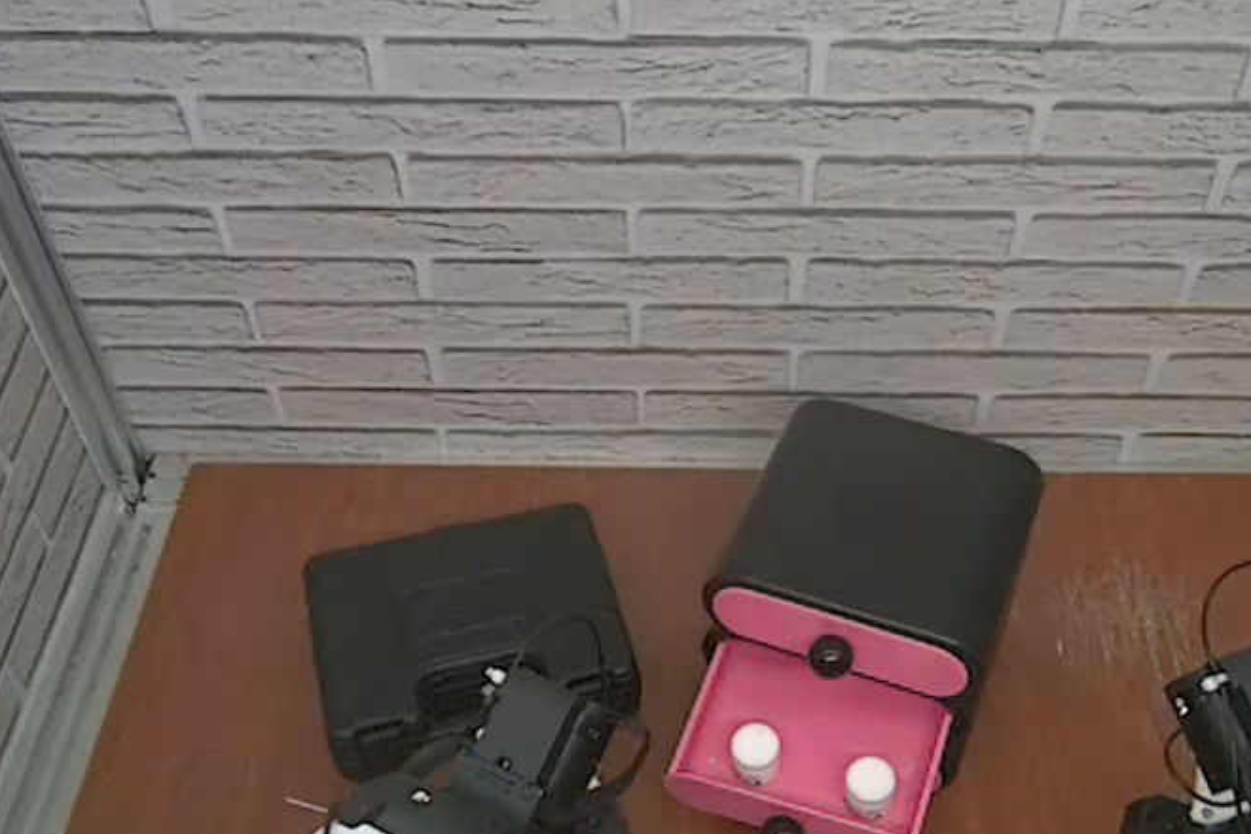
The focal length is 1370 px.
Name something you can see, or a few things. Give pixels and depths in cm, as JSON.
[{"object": "black plastic tool case", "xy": [380, 620], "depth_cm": 105.6}]
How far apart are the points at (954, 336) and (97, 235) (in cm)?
69.7
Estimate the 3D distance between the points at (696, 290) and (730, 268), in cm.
3.5
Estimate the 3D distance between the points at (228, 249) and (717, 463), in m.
0.448
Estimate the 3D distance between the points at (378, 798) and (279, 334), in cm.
65.4
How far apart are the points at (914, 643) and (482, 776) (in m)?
0.323
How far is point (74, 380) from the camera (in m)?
1.155
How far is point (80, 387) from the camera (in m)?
1.161
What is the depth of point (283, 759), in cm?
97.9
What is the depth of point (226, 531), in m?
1.192
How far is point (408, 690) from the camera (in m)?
1.008
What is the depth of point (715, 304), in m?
1.138
